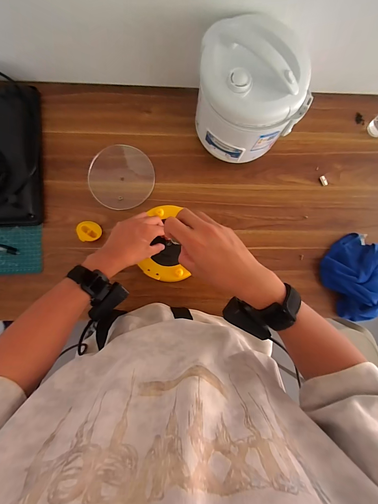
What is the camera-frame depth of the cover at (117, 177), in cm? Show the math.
Opposite edges: (87, 177), (155, 177)
Actual span parallel to the image plane ~ 16.6 cm
Span in the image = 155 - 87 = 68 px
Focal length ~ 250 px
Depth = focal length * actual span / span in the image = 250 * 16.6 / 68 = 61.0 cm
